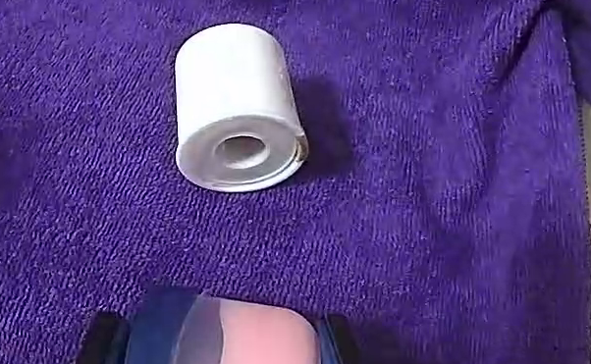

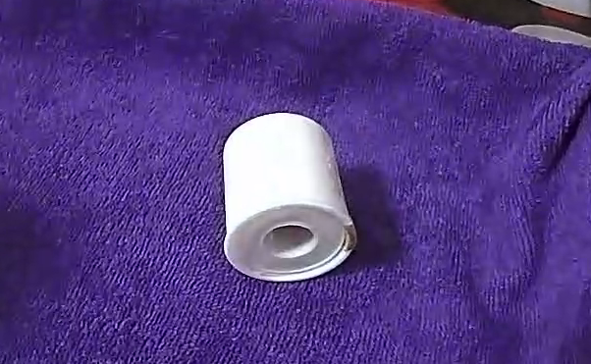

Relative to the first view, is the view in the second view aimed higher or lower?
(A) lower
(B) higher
B
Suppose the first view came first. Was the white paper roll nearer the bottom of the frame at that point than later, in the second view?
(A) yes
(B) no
B
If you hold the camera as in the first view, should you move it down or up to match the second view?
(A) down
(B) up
B
